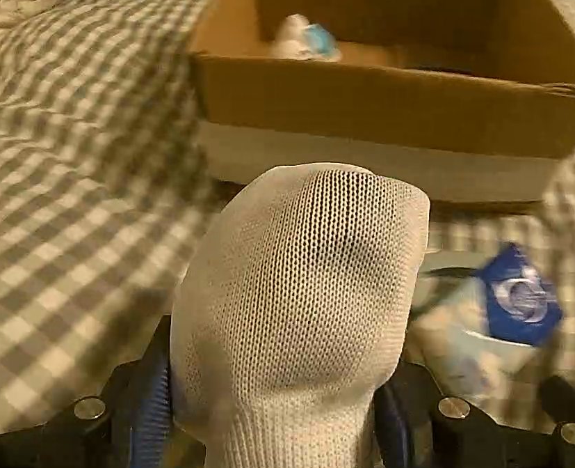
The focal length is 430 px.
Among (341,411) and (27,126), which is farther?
(27,126)

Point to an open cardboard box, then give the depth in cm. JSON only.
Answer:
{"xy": [391, 90], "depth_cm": 18.2}

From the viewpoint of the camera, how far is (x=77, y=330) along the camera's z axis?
0.148 m

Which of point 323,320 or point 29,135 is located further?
point 29,135

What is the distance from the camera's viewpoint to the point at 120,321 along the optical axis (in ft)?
0.532

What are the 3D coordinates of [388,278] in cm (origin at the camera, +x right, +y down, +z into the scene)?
(2.1, 0.9, 8.7)

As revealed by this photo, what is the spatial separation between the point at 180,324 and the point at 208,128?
0.143m

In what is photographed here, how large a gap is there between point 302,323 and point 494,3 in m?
0.352

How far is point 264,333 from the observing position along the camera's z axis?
0.274 feet

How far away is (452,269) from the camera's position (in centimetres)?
23.4

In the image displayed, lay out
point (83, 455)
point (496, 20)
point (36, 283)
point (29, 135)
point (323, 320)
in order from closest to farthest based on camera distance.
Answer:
point (83, 455) < point (323, 320) < point (36, 283) < point (29, 135) < point (496, 20)

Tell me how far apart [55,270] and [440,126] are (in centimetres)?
18.8

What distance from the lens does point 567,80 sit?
207 mm

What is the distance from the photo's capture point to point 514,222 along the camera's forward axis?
0.254 meters

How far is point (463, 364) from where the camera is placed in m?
0.182

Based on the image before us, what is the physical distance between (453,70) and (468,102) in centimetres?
17.9

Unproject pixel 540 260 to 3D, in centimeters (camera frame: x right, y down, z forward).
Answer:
(15.9, 1.7, 23.5)

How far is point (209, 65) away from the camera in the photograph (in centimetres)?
18.2

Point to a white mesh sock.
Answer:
[300,320]
